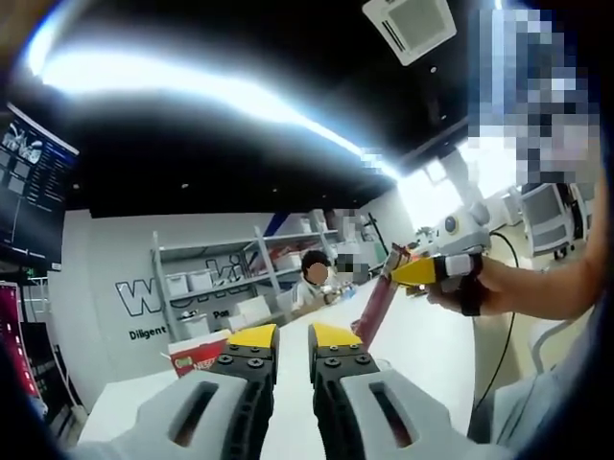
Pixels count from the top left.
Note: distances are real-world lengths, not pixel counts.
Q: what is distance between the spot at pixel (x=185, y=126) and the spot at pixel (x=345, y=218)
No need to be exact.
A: 451 cm
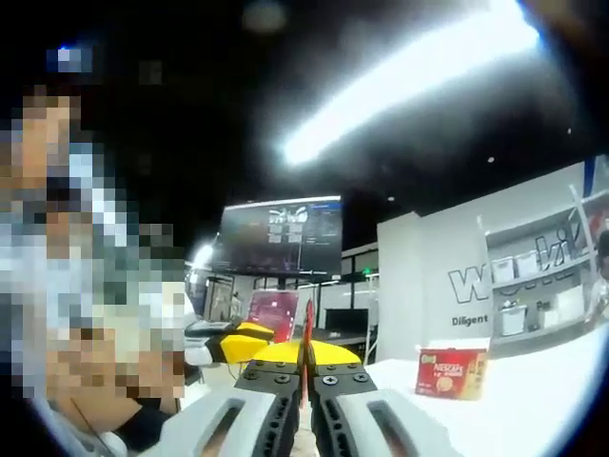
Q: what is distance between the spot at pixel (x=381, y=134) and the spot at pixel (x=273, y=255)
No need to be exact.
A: 179 cm
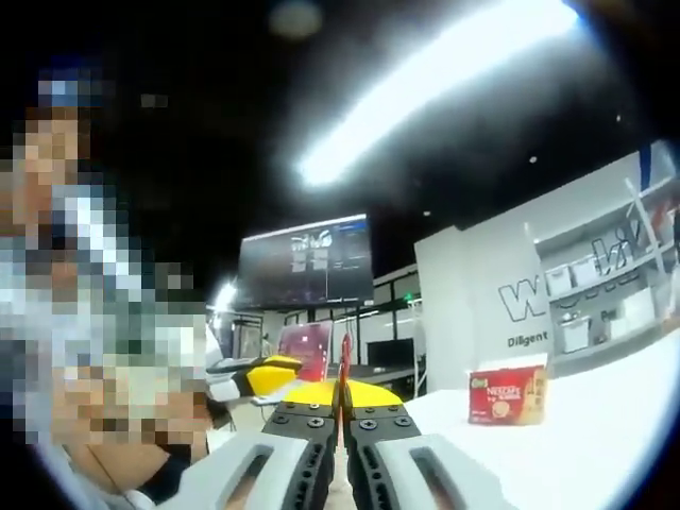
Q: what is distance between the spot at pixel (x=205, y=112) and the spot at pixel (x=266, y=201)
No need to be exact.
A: 134 cm
